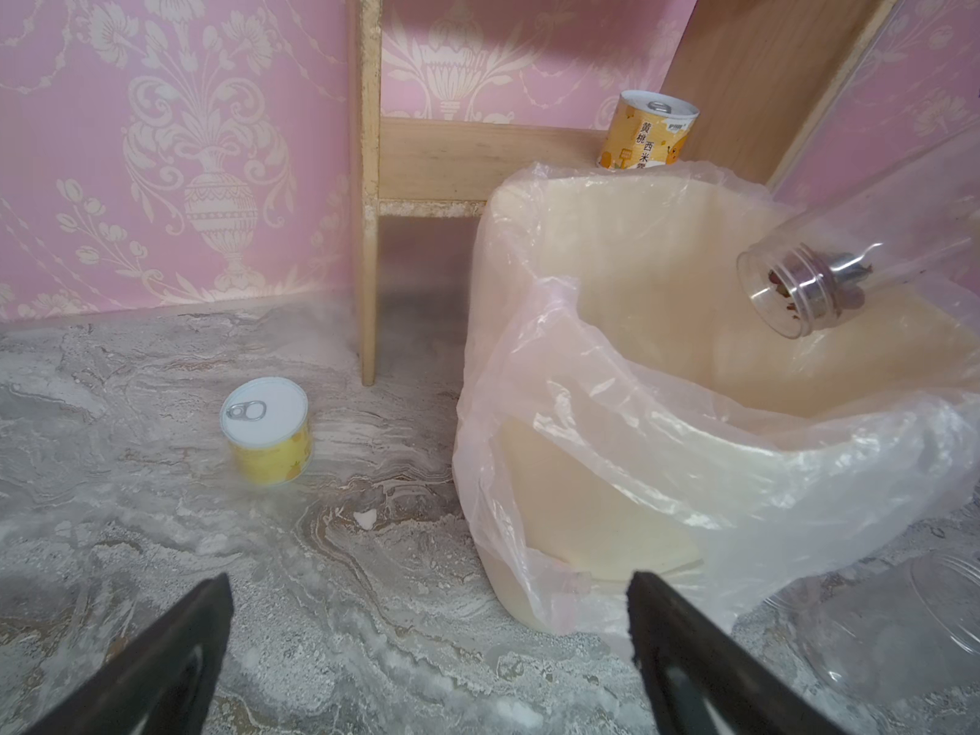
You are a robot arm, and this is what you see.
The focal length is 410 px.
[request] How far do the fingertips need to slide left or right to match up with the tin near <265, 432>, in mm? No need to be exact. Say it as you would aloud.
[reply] left: one hundred forty-two millimetres
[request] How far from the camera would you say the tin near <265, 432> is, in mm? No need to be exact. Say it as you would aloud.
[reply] three hundred fifty-seven millimetres
